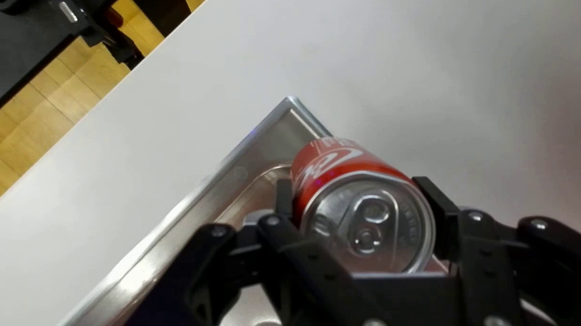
For this image, determine the depth of the spot at pixel x=2, y=137.
=> Approx. 136.1cm.
From the camera's viewpoint, is the can at x=361, y=207 closer in than the spot at pixel x=136, y=201? (Y/N)
=> Y.
From where the camera is, is the spot at pixel x=231, y=318 the more distant one compared to the spot at pixel x=355, y=302? (Y/N)
=> Y.
Nearer to camera: the spot at pixel x=293, y=232, or the sink at x=205, y=211?
=> The spot at pixel x=293, y=232.
